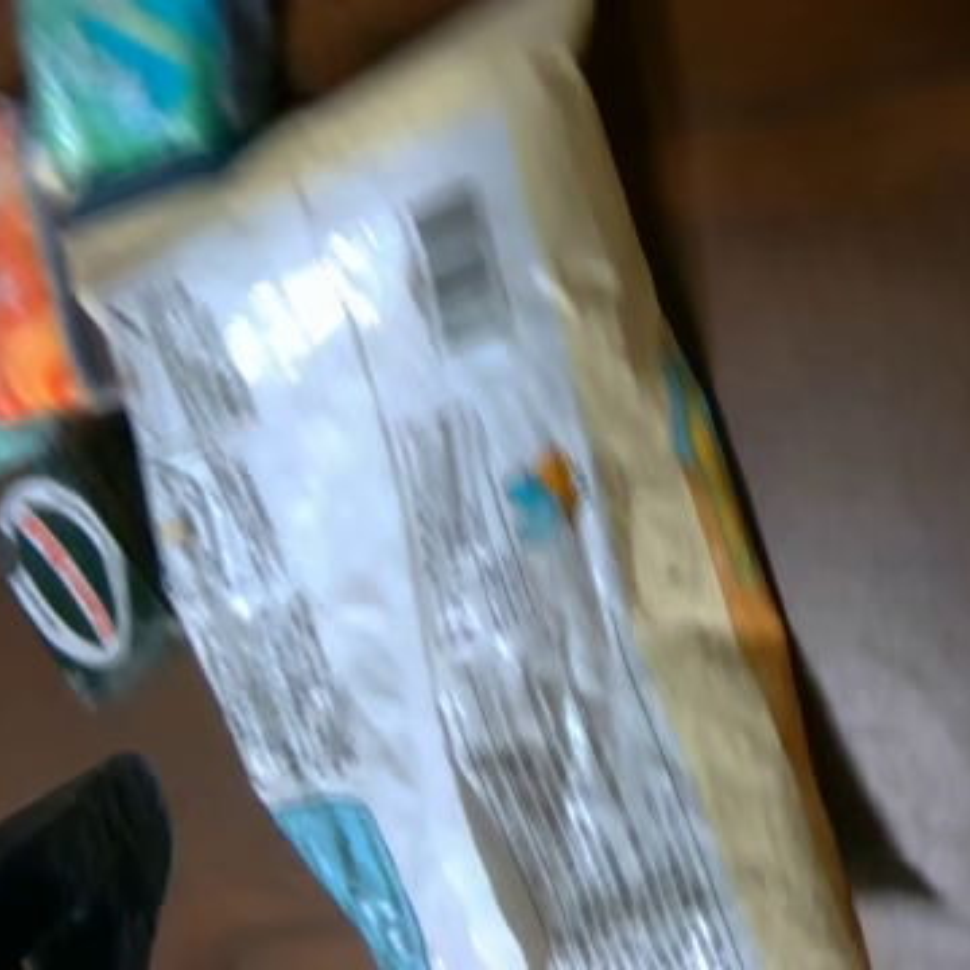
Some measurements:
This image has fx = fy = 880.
**Relative to the teal packet at [146, 68], is a rightward gripper move in the camera view a move away from or toward it?**
away from

**If you guide a person facing the camera toward the teal packet at [146, 68] by clock directions, with 12 straight ahead, is it closer to 9 o'clock or 3 o'clock?**
3 o'clock

